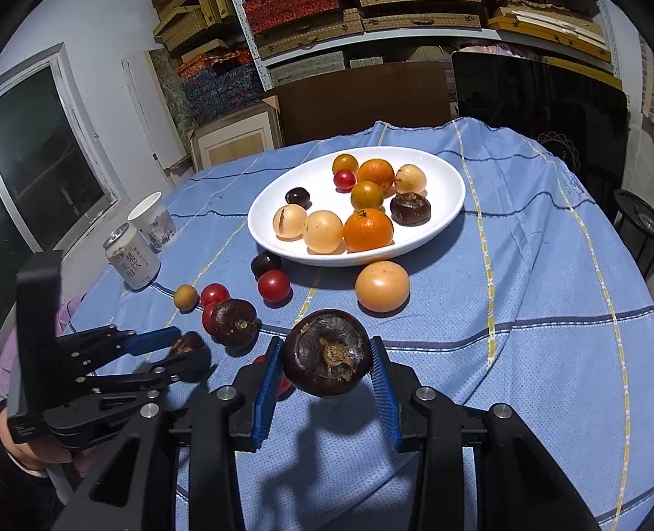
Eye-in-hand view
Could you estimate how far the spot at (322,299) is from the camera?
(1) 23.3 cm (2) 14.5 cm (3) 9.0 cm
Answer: 1
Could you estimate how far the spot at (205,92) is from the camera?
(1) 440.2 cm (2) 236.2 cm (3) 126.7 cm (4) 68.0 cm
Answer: 3
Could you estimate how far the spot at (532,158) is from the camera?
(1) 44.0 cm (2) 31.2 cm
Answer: 2
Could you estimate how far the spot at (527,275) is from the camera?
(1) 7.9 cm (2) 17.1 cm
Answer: 2
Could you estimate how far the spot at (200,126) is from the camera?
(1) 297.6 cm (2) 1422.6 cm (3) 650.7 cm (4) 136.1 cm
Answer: 4
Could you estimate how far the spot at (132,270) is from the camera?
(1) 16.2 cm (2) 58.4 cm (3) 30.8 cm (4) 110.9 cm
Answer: 3
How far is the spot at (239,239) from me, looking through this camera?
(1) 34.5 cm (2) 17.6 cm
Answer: 1
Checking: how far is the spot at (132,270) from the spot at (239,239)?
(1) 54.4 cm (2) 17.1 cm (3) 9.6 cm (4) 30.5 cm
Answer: 2
